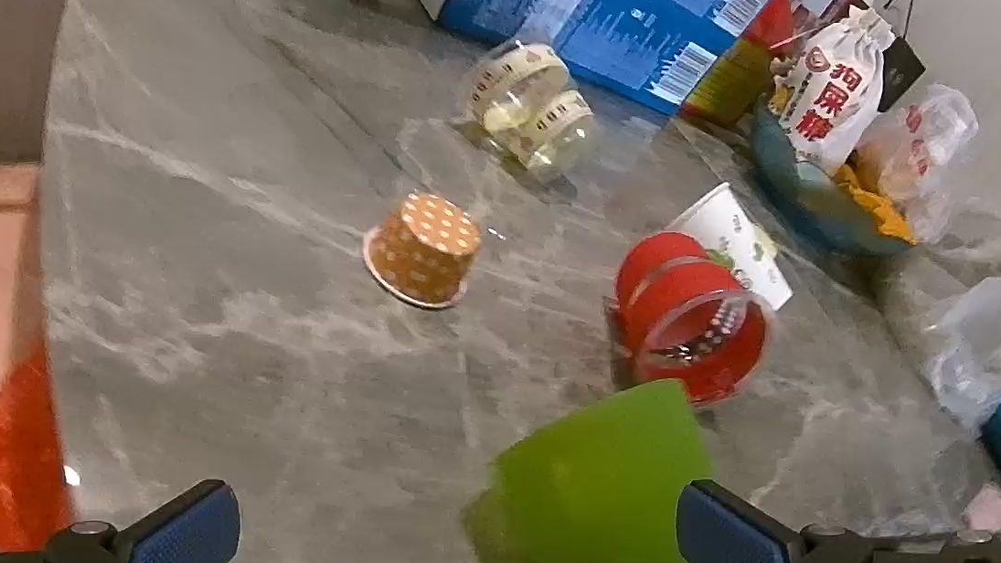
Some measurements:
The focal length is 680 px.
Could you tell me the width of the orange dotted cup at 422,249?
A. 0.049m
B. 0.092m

A.

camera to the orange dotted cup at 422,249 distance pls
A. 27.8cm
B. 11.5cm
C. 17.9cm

A.

